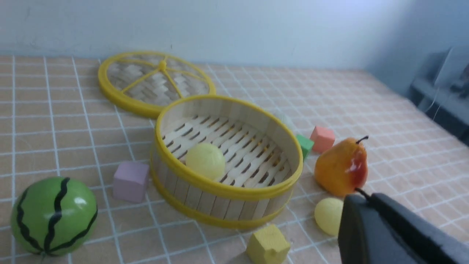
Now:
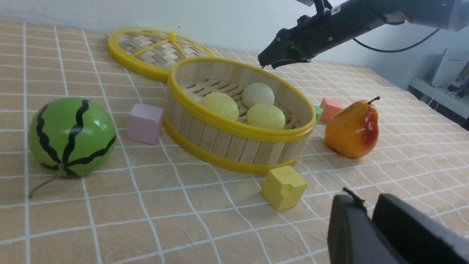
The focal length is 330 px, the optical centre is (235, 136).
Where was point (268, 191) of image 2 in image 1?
[252, 253]
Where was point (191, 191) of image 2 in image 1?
[175, 259]
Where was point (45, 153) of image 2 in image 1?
[27, 243]
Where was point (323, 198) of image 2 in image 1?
[308, 252]
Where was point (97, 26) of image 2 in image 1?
[87, 53]
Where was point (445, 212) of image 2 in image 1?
hidden
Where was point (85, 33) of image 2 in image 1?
[76, 63]
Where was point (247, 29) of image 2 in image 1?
[242, 44]
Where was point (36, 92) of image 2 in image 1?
[24, 148]
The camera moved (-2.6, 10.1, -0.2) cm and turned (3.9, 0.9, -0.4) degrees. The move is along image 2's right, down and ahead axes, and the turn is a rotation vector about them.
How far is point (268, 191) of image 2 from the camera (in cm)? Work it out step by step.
Same point in image 1: (252, 253)
Lens distortion: small
With the camera's turn undone = (252, 253) rotated by (-3.9, -0.9, 0.4) degrees = (246, 279)
Parallax in y = 279 - 191 = 88 px
Pixels from centre = 279 - 136 = 143 px
Depth = (focal length * move down - pixels from centre * move ahead) / parallax = (330 * 10.1 - 143 * (-0.2)) / 88 = (3333 - (-28.6)) / 88 = 3361.6 / 88 = 38.2 cm
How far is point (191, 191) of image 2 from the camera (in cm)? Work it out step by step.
Same point in image 1: (175, 259)
Lens distortion: small
With the camera's turn undone = (175, 259) rotated by (-3.9, -0.9, 0.4) degrees = (167, 285)
Parallax in y = 285 - 191 = 94 px
Pixels from centre = 285 - 136 = 149 px
Depth = (focal length * move down - pixels from centre * move ahead) / parallax = (330 * 10.1 - 149 * (-0.2)) / 94 = (3333 - (-29.8)) / 94 = 3362.8 / 94 = 35.8 cm
